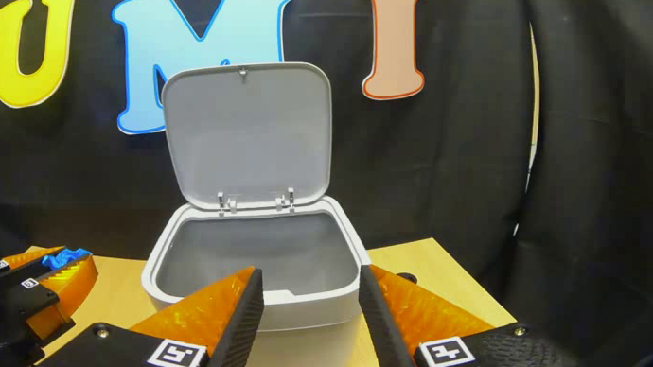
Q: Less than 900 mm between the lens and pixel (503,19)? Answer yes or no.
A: Yes
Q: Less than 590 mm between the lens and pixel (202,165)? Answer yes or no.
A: Yes
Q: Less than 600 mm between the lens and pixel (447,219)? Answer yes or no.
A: No
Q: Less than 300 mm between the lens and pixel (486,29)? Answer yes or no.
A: No
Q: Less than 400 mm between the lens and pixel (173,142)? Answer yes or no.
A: Yes
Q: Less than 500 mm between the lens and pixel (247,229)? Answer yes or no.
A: Yes
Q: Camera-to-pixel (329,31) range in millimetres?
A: 483
